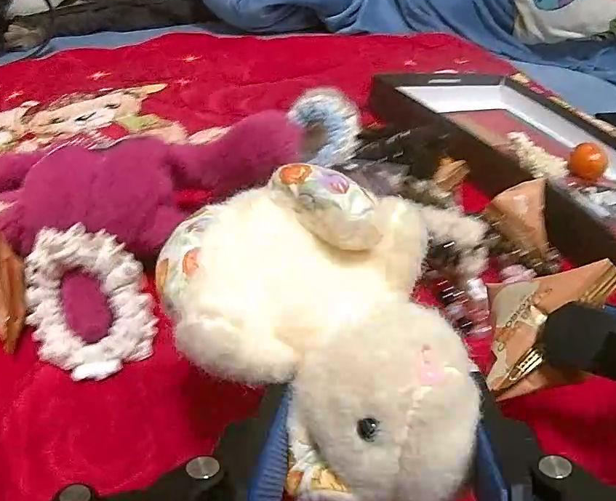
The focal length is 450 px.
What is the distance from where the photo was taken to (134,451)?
0.508ft

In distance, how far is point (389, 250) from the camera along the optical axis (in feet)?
0.380

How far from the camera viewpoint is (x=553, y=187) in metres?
0.272

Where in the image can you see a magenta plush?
[84,195]

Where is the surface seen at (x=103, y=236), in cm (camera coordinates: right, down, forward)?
(-9.6, -0.7, 19.2)

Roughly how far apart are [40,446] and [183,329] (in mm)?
112

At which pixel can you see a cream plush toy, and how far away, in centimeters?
(316,297), 10.6 centimeters

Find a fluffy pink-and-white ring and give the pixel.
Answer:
(84, 307)

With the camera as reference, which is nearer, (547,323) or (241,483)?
(241,483)

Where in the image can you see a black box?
(529,162)

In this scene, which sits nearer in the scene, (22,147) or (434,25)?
(22,147)

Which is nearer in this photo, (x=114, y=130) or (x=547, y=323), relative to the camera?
(x=547, y=323)

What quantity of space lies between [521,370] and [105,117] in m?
0.430

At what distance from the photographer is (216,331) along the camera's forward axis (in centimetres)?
9.9

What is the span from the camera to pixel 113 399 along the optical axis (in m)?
0.172

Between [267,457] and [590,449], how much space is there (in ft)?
0.536

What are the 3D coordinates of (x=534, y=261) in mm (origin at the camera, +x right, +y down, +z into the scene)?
(139, 6, 249)

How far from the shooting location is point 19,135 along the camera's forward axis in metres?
0.368

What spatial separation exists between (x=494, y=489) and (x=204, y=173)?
210mm

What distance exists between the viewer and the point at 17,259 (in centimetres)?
18.9

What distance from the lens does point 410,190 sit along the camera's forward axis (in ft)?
0.813
